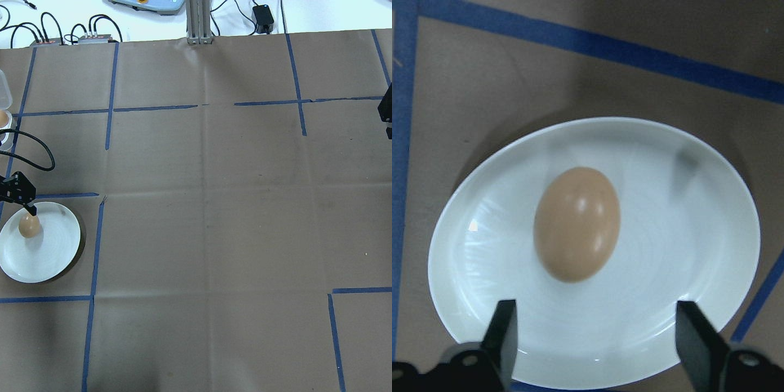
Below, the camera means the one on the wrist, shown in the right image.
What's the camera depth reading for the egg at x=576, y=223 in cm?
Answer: 20.8 cm.
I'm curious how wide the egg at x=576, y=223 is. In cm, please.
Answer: 4.8 cm.
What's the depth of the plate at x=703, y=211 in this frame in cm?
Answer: 21.5 cm.
